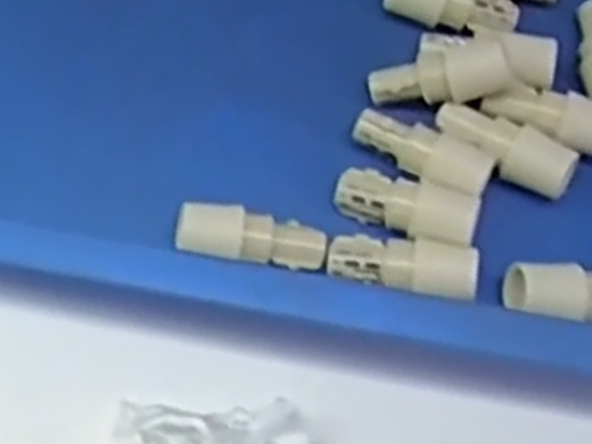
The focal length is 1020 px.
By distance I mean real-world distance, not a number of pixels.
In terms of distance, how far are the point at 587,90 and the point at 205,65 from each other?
16.0 centimetres

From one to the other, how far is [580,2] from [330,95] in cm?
12.2

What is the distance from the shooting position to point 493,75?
1.302 ft

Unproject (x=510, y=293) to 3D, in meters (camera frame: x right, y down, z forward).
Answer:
(0.077, 0.025, 0.380)

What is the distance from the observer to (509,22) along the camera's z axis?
0.44 m

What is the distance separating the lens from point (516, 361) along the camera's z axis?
1.161 ft

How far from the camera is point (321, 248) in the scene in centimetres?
38.5

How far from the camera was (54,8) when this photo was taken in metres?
0.44

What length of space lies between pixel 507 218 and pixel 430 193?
0.135 feet

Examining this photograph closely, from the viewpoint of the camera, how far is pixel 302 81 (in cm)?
43.0

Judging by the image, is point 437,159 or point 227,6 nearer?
point 437,159

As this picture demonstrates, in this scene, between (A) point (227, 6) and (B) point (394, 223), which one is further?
(A) point (227, 6)

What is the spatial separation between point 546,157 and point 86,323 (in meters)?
0.19

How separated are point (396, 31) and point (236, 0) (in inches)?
2.92

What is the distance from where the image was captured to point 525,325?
1.157 ft

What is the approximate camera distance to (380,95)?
16.20 inches

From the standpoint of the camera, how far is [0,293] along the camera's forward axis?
39.0 centimetres

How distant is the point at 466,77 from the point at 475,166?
0.04 meters

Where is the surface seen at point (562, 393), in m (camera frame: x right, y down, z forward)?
(0.090, 0.057, 0.364)

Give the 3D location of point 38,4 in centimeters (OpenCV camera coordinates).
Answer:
(-11.5, -9.7, 44.2)
